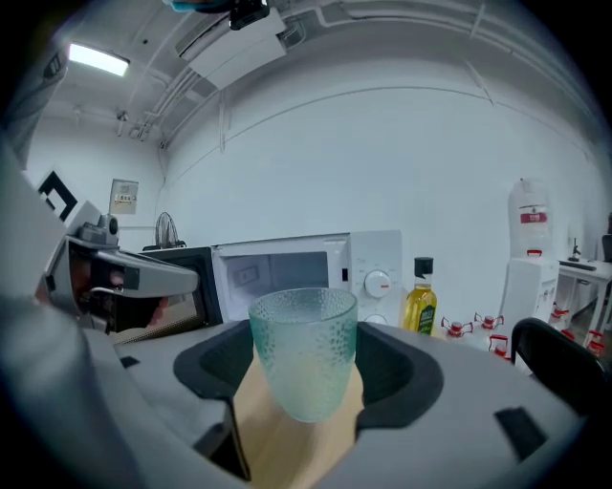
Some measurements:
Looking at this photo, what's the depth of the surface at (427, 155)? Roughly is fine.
25 inches

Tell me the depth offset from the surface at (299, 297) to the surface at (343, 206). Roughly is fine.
29 inches

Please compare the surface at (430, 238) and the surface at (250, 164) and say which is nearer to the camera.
the surface at (430, 238)

